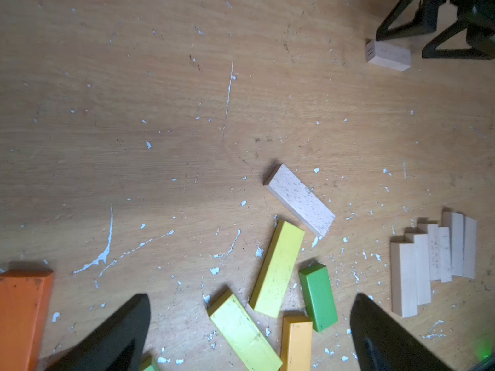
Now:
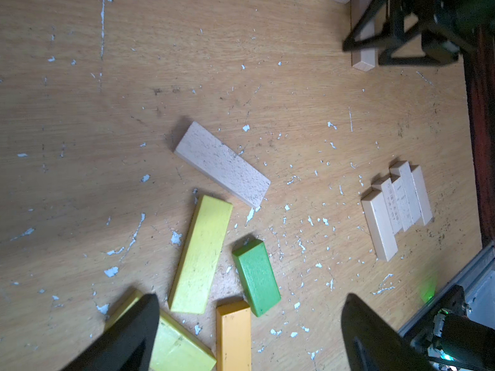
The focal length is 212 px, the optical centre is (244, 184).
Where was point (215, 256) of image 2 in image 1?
[289, 272]
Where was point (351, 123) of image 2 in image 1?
[405, 171]
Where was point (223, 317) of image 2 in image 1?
[291, 325]
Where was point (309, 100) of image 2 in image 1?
[369, 150]
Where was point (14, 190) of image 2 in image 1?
[167, 202]
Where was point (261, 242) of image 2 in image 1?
[324, 266]
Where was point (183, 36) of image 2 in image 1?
[277, 100]
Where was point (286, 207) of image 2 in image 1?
[344, 239]
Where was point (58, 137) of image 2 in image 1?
[195, 169]
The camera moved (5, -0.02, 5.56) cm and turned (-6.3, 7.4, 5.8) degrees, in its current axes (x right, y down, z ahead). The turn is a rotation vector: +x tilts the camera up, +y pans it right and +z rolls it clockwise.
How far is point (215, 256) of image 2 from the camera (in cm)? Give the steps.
In image 1: (289, 272)
Lens distortion: small, but non-square pixels can throw off triangulation
Estimated depth ~ 18.2 cm
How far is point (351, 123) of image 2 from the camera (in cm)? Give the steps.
In image 1: (405, 171)
Lens distortion: small
Without the rotation = (405, 171) rotated by (6.3, -7.4, -5.8) degrees = (365, 136)
Shift in x = 365 - 351 = 14 px
Pixels from centre = 365 - 244 = 121 px
Depth = (focal length * move right - pixels from centre * move ahead) / shift = (212 * 5 - 121 * 5.56) / 14 = (1060 - 672.76) / 14 = 387.24 / 14 = 27.7 cm
